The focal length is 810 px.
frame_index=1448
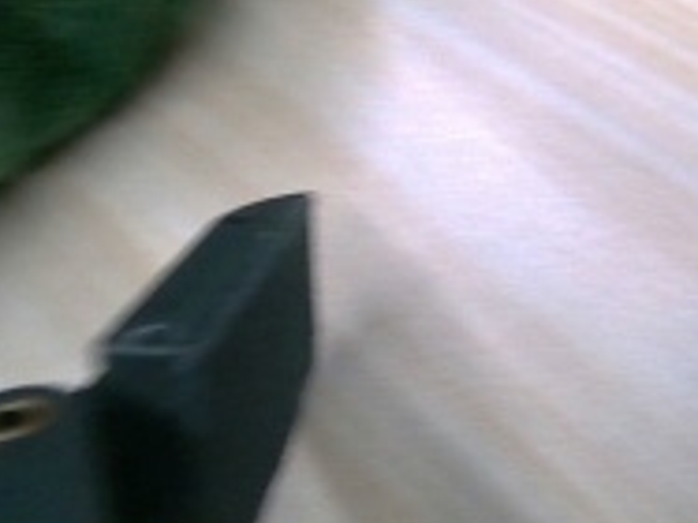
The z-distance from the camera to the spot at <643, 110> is 116mm.
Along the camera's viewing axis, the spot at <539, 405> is 103mm out.
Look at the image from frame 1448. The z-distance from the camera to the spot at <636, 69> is 119mm.
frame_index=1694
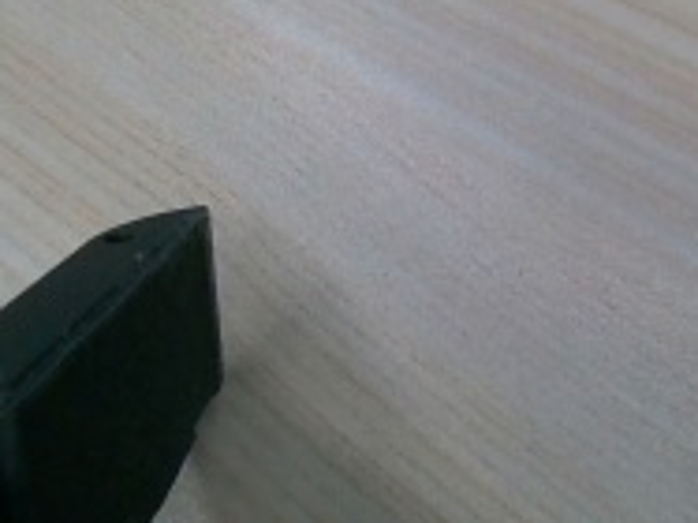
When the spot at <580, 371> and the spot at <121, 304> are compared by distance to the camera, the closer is the spot at <121, 304>.
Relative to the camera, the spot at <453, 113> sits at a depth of 115mm.
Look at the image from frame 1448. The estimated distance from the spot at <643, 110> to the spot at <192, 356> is 81mm.
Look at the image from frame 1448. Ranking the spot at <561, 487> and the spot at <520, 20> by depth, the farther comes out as the spot at <520, 20>.
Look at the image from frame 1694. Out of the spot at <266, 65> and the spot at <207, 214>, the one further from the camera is the spot at <266, 65>.
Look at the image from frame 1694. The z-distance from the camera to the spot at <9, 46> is 131mm.
